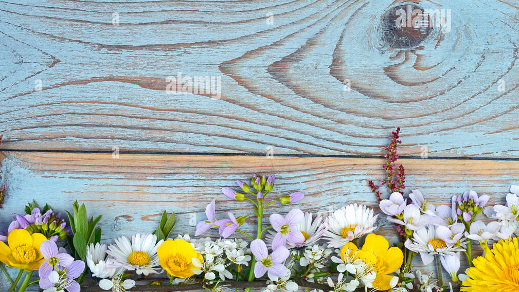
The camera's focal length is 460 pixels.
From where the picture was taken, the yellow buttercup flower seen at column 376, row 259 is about 17.2 cm away.
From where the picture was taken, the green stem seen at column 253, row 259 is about 17.8 cm away.
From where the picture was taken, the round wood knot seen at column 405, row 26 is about 18.1 cm away.
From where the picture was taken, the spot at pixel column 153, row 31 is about 18.1 cm away.
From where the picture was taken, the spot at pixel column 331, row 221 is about 17.8 cm away.
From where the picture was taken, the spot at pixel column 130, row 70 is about 18.1 cm away.
